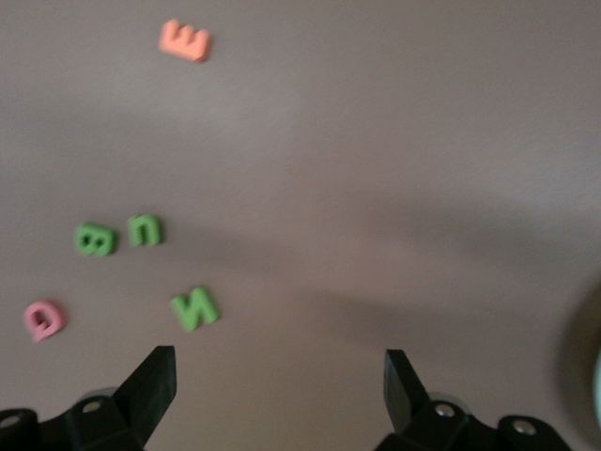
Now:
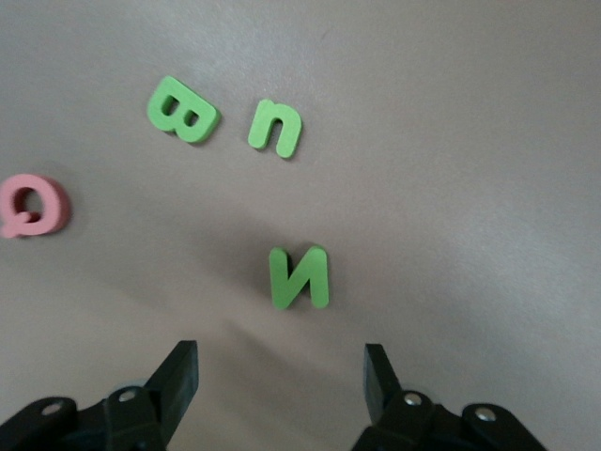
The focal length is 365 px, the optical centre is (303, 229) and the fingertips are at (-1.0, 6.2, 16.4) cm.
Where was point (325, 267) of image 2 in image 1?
[205, 297]
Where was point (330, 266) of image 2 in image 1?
[212, 295]
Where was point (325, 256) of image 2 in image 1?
[202, 291]
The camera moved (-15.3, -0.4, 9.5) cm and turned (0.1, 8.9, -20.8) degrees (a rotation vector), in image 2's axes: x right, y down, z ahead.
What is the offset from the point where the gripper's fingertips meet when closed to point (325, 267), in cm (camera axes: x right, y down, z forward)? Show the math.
Same point in image 1: (205, 297)
Lens distortion: small
Corrected for the turn = (205, 297) rotated by (-0.1, -8.9, 20.8) degrees = (123, 250)
Disparity in x = 123 − 325 = -202 px
Pixels from centre = 123 − 303 = -180 px
Depth = (focal length × move right − pixels from centre × move ahead) / disparity = (365 × (-15.3) − (-180) × 9.5) / (-202) = (-5584.5 − (-1710)) / (-202) = -3874.5 / (-202) = 19.2 cm
Right of the camera = (x − centre x) × depth / focal length = (325 − 303) × 19.2 / 365 = 1.2 cm
Down from the camera = (y − centre y) × depth / focal length = (267 − 229) × 19.2 / 365 = 2.0 cm
Offset = (right, down, depth) − fingertips = (1.2, 2.0, 19.2) − (-1.0, 6.2, 16.4) = (2.2, -4.2, 2.8) cm
Is that point where the fingertips would close? no
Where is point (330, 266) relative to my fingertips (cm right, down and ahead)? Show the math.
Same point in image 1: (212, 295)
Lens distortion: small
Corrected for the turn = (212, 295) rotated by (-0.1, -8.9, 20.8) degrees = (131, 250)
Disparity in x = 131 − 330 = -199 px
Pixels from centre = 131 − 303 = -172 px
Depth = (focal length × move right − pixels from centre × move ahead) / disparity = (365 × (-15.3) − (-172) × 9.5) / (-199) = (-5584.5 − (-1634)) / (-199) = -3950.5 / (-199) = 19.9 cm
Right of the camera = (x − centre x) × depth / focal length = (330 − 303) × 19.9 / 365 = 1.5 cm
Down from the camera = (y − centre y) × depth / focal length = (266 − 229) × 19.9 / 365 = 2.0 cm
Offset = (right, down, depth) − fingertips = (1.5, 2.0, 19.9) − (-1.0, 6.2, 16.4) = (2.5, -4.2, 3.5) cm
Is that point where the fingertips would close? no
